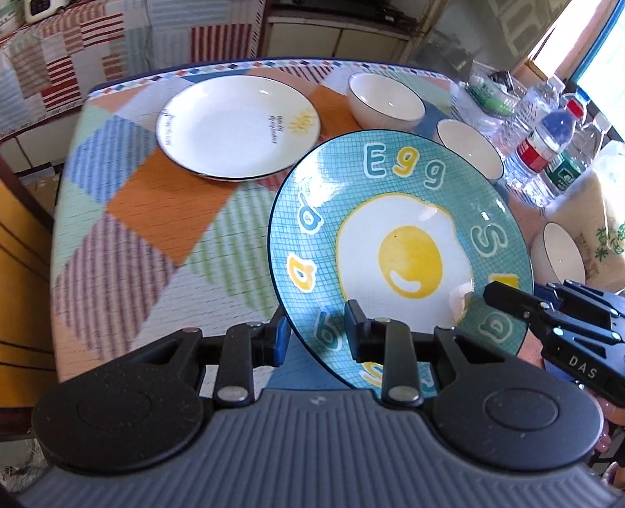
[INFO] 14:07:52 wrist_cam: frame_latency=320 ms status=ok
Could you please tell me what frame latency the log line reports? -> The log line reports a frame latency of 320 ms.
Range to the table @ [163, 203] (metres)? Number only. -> 0.291
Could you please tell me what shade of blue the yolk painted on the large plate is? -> The painted yolk is yellow, not blue.
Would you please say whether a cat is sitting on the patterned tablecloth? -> No, there is no cat.
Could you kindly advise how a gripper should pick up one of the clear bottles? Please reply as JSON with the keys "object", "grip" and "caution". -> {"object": "clear bottle", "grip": "hold it gently around the body and keep it upright", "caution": "avoid squeezing hard, as the sides may give way"}
